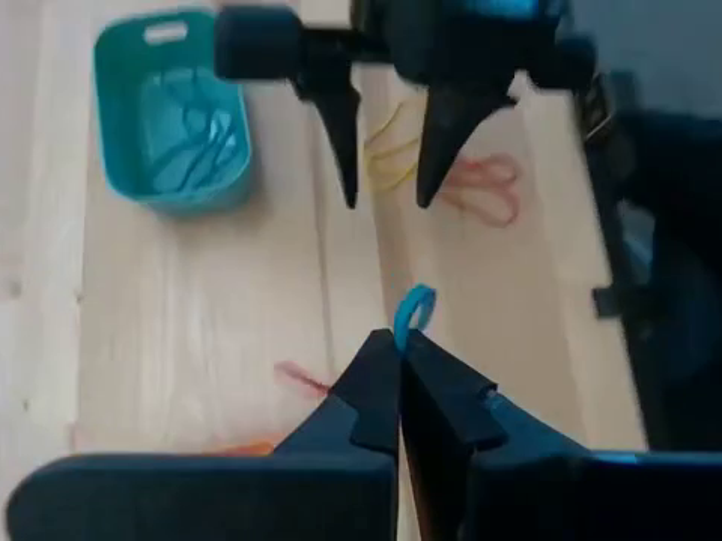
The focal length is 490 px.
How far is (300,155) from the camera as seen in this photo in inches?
16.14

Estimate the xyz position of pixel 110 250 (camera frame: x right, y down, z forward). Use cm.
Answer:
(-19.9, -1.6, 38.1)

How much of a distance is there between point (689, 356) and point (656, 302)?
1.87 inches

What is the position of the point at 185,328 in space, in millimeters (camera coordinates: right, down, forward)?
(-134, 44, 369)

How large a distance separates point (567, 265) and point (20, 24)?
52.3 centimetres

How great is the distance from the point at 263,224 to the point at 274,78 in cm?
18.7

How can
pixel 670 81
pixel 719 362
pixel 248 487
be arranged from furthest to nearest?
pixel 670 81 > pixel 719 362 > pixel 248 487

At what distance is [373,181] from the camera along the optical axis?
1.336ft

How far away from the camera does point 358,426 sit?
0.064 meters

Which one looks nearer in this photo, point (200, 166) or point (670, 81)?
point (200, 166)

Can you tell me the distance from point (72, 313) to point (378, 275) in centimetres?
23.8

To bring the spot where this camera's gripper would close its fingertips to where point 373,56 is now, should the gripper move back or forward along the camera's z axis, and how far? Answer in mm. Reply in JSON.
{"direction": "forward", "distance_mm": 125}

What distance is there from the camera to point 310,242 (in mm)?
391

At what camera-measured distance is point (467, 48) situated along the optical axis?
0.610 feet

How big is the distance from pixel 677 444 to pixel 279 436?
0.297m

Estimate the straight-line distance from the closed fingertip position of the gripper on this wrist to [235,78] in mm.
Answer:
160

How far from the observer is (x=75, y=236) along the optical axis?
1.256ft

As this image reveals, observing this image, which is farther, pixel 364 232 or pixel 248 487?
pixel 364 232

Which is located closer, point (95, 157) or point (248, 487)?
point (248, 487)

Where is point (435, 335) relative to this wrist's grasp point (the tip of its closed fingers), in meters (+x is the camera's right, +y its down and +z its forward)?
(0.049, 0.030, 0.267)

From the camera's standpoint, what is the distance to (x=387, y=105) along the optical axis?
42.6 centimetres

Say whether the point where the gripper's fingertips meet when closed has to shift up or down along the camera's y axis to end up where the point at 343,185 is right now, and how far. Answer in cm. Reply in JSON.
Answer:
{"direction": "up", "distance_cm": 6.9}

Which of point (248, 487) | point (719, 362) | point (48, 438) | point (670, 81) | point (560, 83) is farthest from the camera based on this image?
point (670, 81)

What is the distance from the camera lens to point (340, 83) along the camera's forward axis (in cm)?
23.1

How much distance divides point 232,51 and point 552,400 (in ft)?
1.052

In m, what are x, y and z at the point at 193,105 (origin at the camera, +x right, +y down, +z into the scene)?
(-0.144, -0.141, 0.413)

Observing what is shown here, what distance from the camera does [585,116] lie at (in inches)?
16.16
